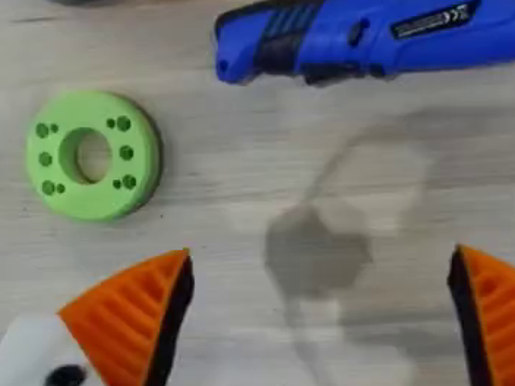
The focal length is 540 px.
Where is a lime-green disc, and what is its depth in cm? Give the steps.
Pixel: (84, 111)
Opposite edges: (27, 155), (160, 155)
Size in the image = 160 − 27 = 133 px
Actual size ≈ 9.0 cm
Depth = focal length × actual size ÷ size in the image = 540 × 9.0 ÷ 133 = 36.5 cm
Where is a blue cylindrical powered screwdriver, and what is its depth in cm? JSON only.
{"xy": [392, 29], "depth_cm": 30.6}
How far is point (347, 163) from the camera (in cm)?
35.8
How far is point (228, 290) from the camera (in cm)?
37.6
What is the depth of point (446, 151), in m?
0.349
